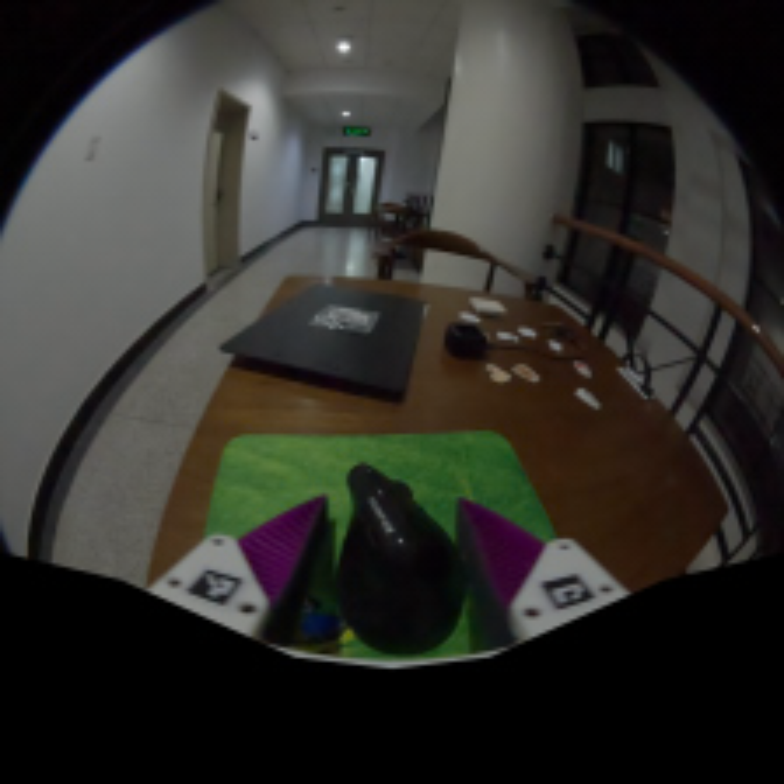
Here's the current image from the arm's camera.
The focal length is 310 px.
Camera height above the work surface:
0.19 meters
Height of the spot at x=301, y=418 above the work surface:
0.00 meters
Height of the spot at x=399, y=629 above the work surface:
0.05 meters
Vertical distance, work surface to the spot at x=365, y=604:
0.06 meters
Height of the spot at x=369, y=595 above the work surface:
0.06 meters
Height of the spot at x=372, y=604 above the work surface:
0.06 meters
